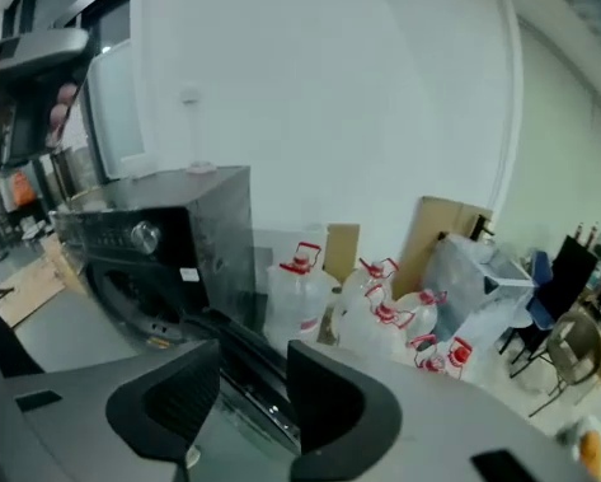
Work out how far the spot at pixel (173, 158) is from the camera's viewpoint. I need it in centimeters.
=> 93.3 centimeters.
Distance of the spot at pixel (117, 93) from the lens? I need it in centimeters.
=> 86.2 centimeters.
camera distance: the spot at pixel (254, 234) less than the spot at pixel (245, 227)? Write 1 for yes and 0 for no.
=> 0
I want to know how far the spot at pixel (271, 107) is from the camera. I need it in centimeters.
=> 83.1 centimeters.
